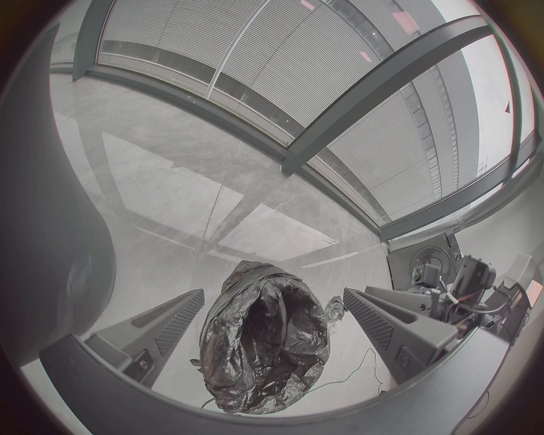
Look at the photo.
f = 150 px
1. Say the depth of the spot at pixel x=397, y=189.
around 98.5 cm
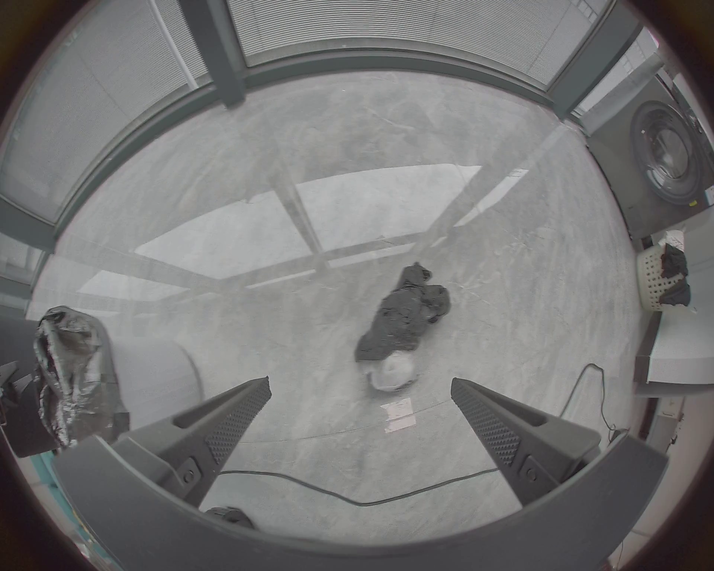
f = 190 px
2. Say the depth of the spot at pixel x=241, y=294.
around 29.6 cm
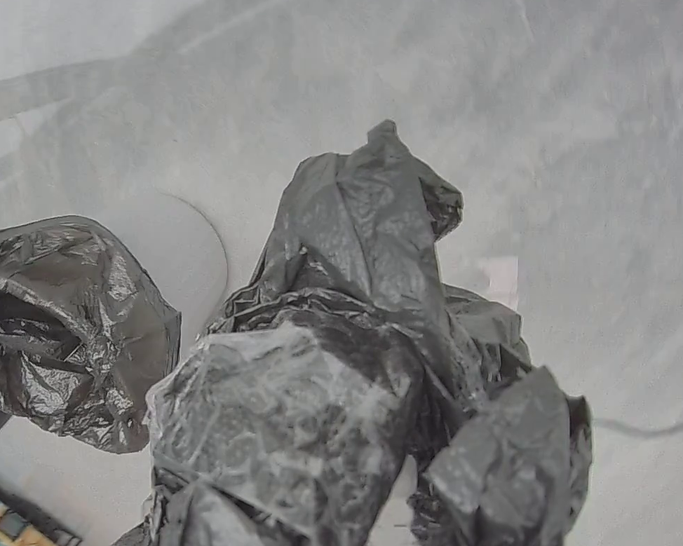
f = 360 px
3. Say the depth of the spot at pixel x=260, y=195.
around 40.6 cm
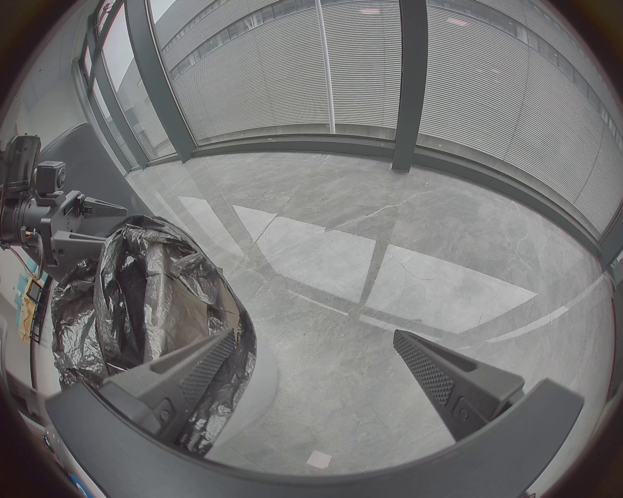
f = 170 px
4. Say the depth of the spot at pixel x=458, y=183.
around 45.6 cm
